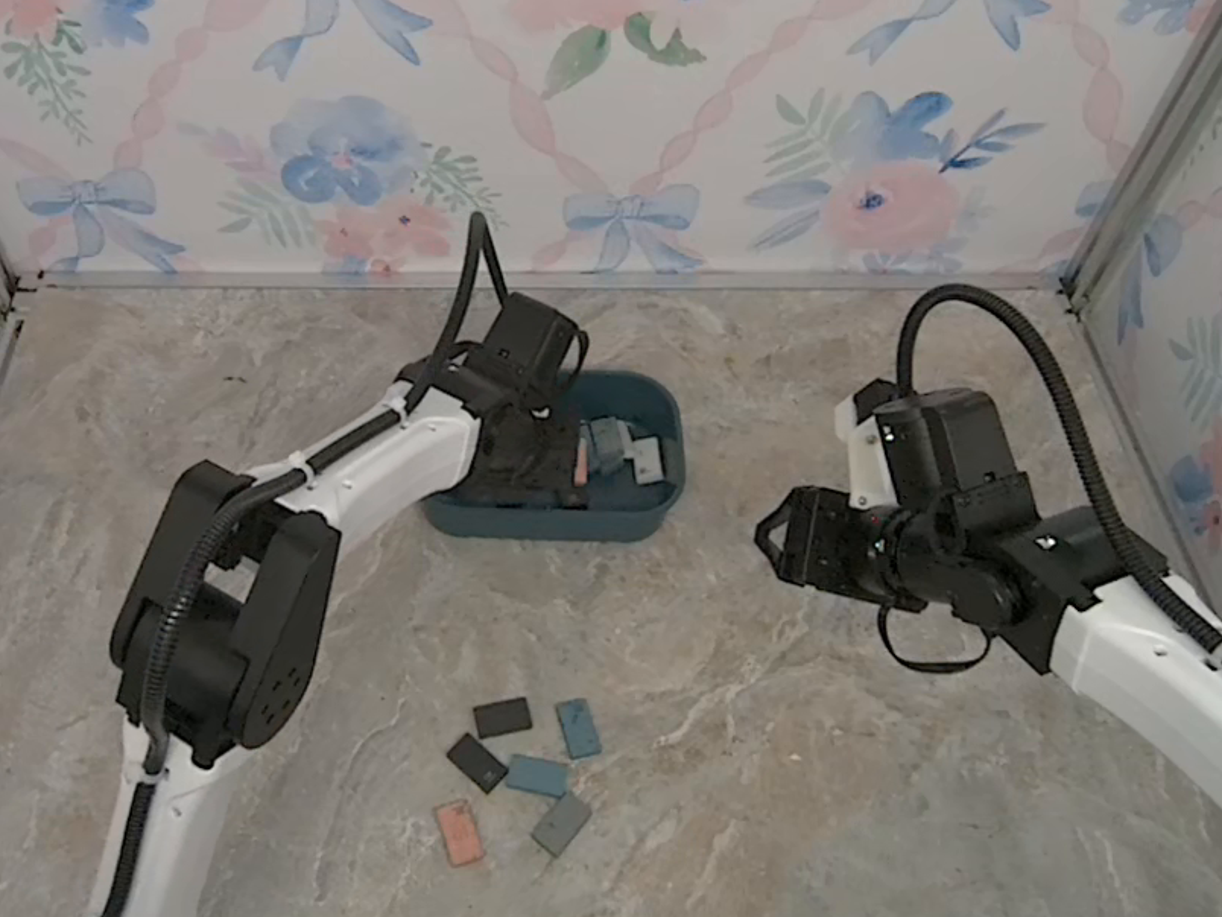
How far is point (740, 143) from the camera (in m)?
1.127
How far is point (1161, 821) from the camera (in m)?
0.871
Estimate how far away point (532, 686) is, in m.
0.939
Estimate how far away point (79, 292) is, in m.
1.224
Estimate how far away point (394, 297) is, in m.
1.219
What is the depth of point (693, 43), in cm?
104.8
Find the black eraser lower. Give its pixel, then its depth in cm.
(471, 755), 90.0 cm
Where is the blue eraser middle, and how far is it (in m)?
(576, 717), 0.916 m
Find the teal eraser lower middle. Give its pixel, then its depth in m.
(554, 777), 0.895 m
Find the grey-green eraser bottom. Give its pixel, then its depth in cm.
(560, 828), 86.0 cm
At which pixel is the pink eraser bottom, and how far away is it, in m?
(456, 831), 0.857 m
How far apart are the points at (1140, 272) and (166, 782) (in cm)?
107.9
